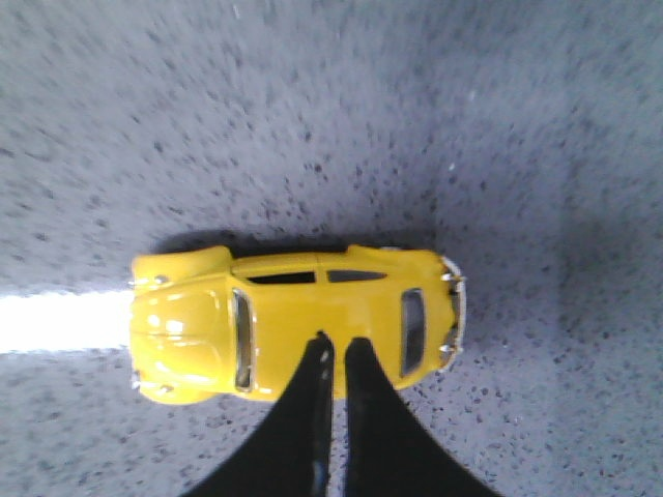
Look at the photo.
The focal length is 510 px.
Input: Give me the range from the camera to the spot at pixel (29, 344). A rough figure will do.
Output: Around 17 cm.
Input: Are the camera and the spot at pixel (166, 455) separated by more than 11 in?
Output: Nope.
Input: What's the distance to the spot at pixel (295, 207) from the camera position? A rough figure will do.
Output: Somewhere near 17 cm.
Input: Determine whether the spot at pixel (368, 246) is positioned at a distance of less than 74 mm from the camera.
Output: Nope.
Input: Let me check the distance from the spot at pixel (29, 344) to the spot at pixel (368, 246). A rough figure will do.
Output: Looks like 12 cm.
